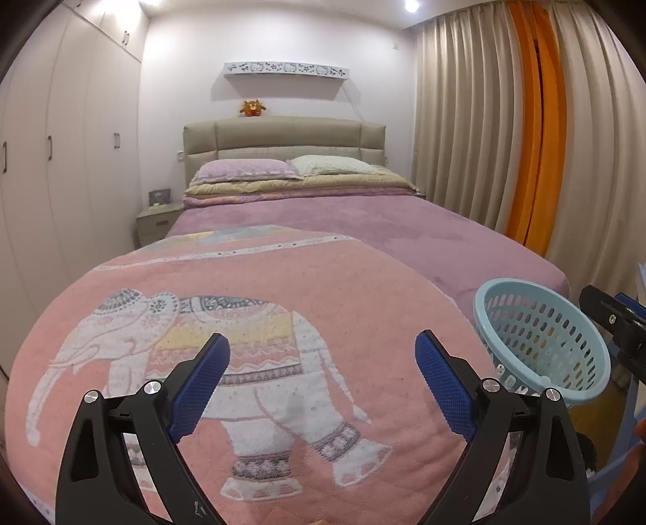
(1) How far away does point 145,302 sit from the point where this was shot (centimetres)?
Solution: 24
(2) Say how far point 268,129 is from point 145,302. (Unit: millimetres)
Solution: 2028
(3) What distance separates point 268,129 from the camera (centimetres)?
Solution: 184
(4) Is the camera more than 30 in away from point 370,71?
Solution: Yes.
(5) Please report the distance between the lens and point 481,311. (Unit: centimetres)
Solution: 27
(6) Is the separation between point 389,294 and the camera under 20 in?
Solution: Yes.
